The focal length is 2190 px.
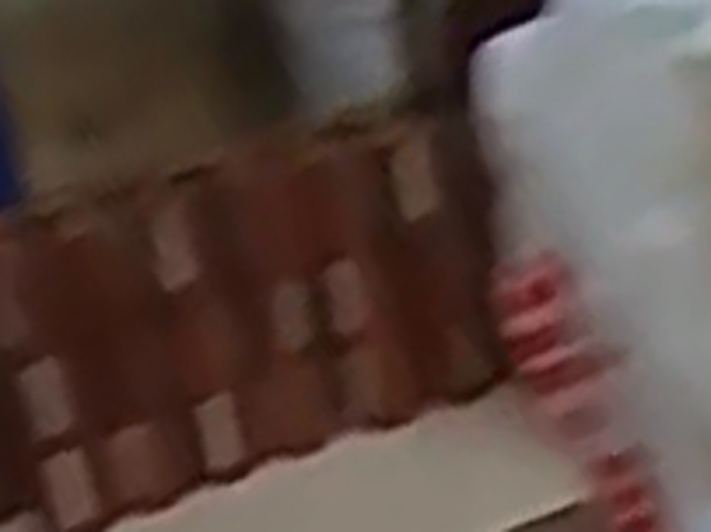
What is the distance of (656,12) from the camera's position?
51.0 cm

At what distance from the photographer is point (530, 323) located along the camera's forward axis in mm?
605

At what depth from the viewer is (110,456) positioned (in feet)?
7.585

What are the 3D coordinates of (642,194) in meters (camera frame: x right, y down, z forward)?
(0.068, -0.017, 0.516)

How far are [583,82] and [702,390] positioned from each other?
0.082 metres

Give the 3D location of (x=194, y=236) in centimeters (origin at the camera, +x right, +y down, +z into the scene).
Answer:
(-16.5, -3.0, 228.4)

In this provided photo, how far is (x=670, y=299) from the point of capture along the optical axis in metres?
0.522

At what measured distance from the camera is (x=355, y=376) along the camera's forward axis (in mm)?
2407

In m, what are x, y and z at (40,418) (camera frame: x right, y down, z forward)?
(-0.316, 0.154, 2.231)

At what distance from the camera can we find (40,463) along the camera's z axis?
227.9cm

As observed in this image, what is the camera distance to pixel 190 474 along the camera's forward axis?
2.361 metres

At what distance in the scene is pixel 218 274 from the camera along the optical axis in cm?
225.7

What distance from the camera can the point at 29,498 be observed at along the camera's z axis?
2.367 m
